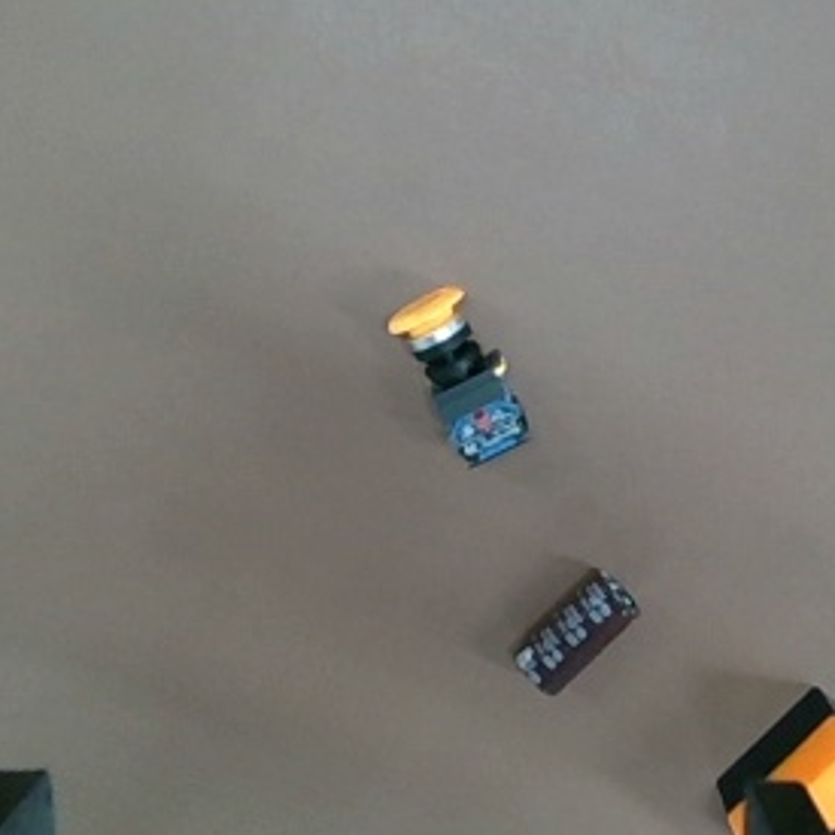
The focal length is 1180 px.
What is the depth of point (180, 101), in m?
0.545
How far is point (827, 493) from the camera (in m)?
0.588
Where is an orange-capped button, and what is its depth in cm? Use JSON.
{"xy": [456, 371], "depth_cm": 54.7}
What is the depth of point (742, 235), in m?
0.561
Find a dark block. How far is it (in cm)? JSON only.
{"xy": [575, 630], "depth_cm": 57.6}
